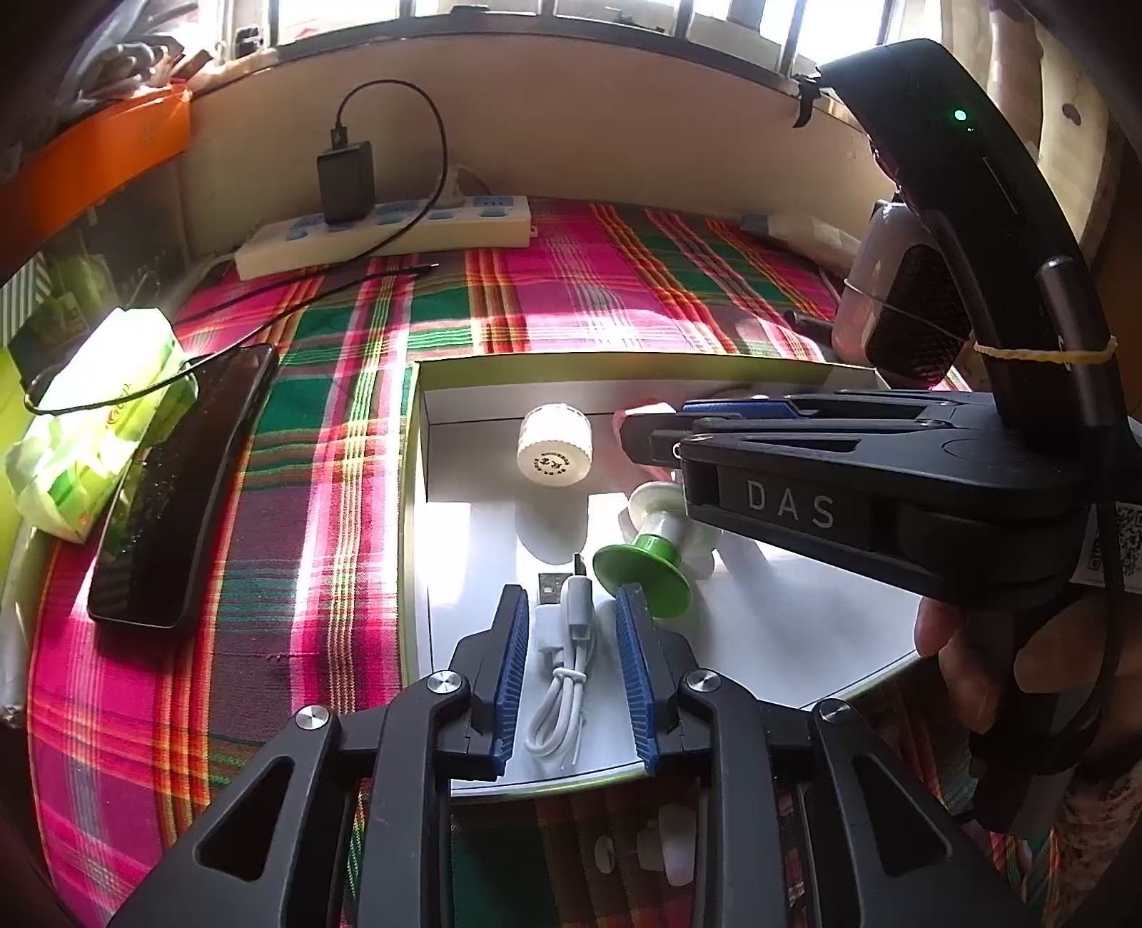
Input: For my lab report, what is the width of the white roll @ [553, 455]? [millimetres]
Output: about 26mm
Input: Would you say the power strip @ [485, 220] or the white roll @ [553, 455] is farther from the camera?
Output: the power strip
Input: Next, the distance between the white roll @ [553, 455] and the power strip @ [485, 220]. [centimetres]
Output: about 24.0cm
